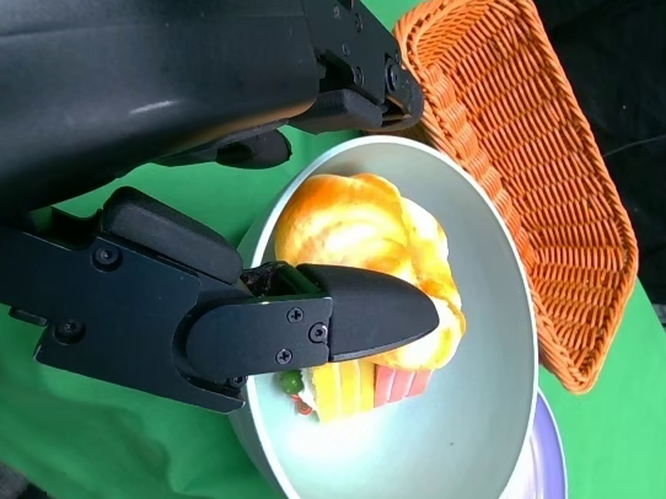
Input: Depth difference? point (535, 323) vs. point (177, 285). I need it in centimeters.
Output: 23.1 cm.
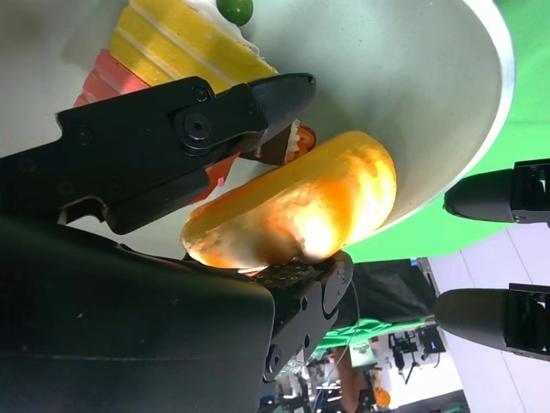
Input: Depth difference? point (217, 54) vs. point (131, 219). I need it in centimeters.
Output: 6.2 cm.
